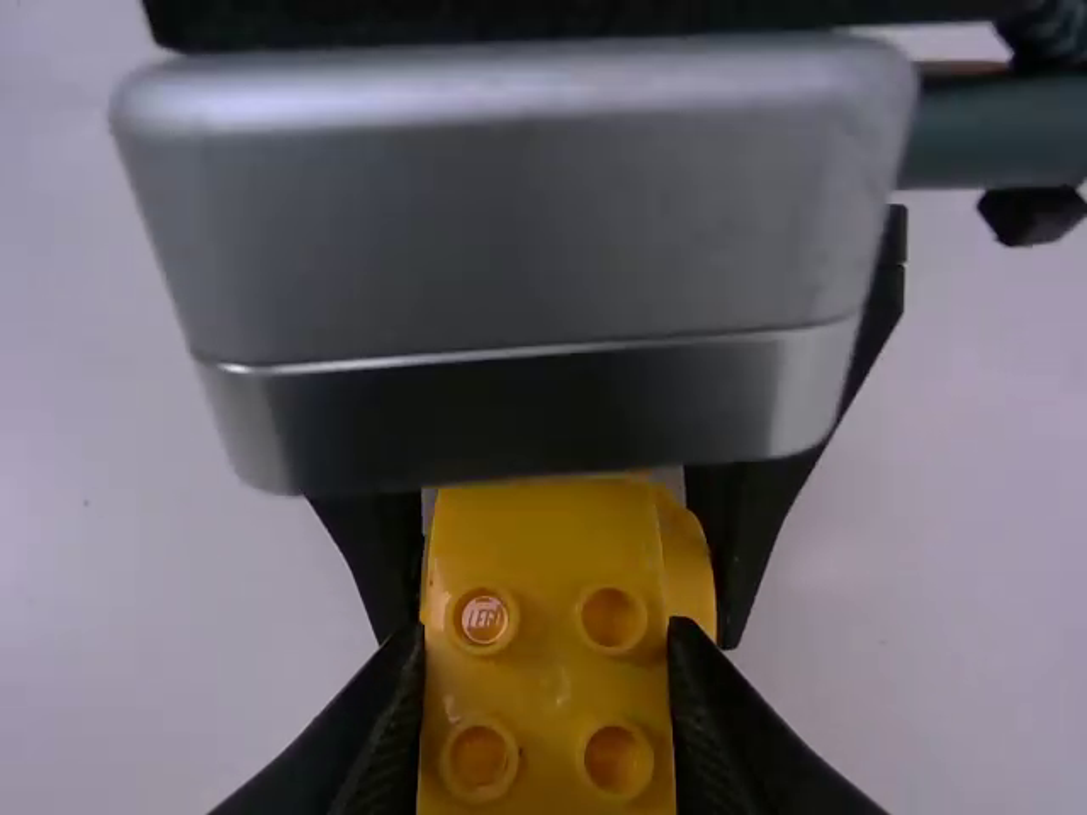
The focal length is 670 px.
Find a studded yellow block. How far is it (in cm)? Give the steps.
Location: (547, 681)
Opposite edges: (423, 643), (666, 643)
Size in pixels = 666 - 423 = 243 px
Physical size ≈ 3.1 cm
Distance from the camera = focal length · physical size / size in pixels = 670 · 3.1 / 243 = 8.5 cm
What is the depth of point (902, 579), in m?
0.156
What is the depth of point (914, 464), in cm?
16.9
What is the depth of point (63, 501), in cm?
15.8
